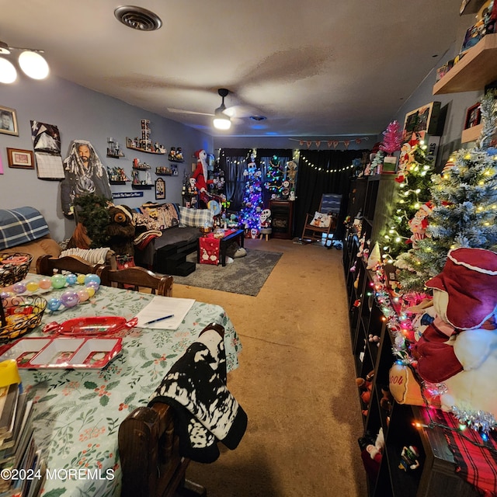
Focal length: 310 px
> checking depth order, the blue pen @ (158, 319) or the santa claus figure @ (202, 175) nearer the camera?
The blue pen, I think.
> how long is the blue pen @ (158, 319)
Probably 0.14 m.
> Estimate the physical length of the santa claus figure @ (202, 175) from the picture.
About 0.87 m, I think.
